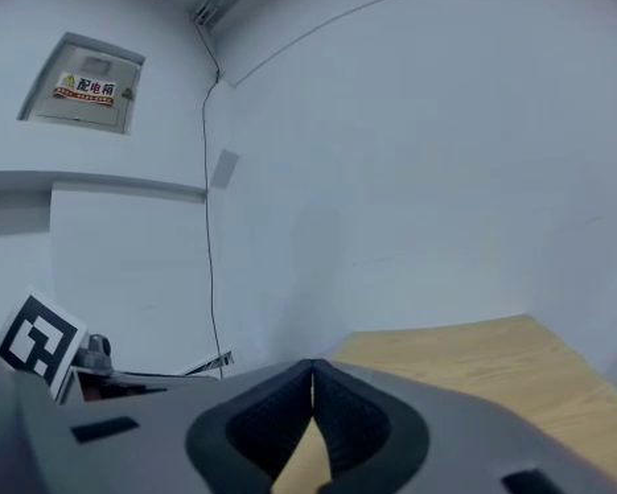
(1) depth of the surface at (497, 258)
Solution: 0.446 meters
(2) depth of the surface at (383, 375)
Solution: 0.080 meters
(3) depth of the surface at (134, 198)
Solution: 0.655 meters
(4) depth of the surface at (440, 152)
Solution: 0.522 meters
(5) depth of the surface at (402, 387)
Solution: 0.068 meters
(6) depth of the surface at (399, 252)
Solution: 0.597 meters
